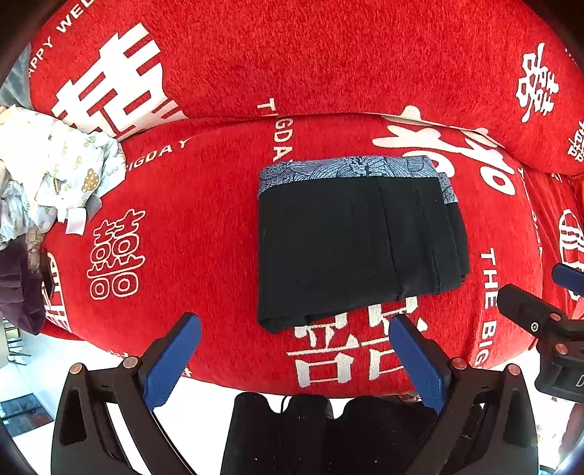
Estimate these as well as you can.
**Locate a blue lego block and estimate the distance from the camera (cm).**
This photo doesn't show any blue lego block.

**What's the distance to the black pants at (358, 245) from the camera position?**
25.8 cm.

